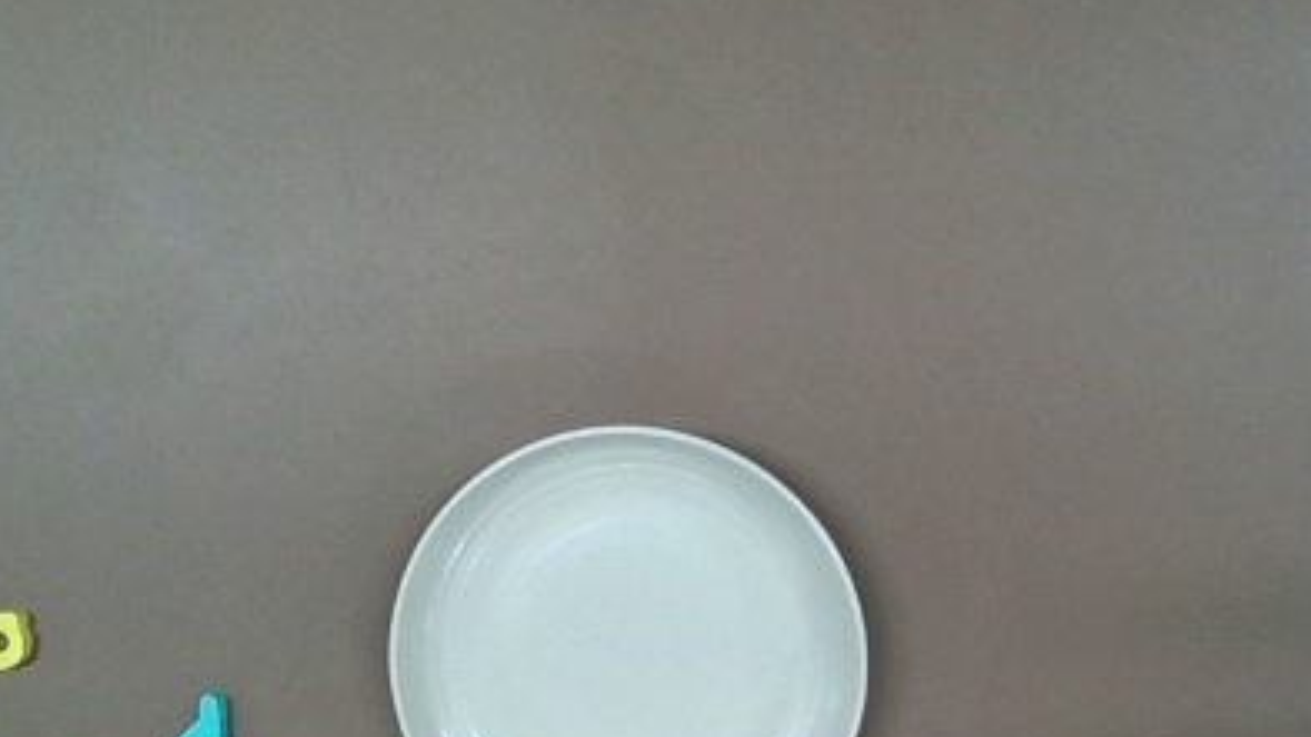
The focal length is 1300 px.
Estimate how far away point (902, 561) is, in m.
0.548
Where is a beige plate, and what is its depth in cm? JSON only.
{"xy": [632, 661], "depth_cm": 55.3}
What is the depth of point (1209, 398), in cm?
53.6
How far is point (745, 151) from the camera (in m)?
0.530
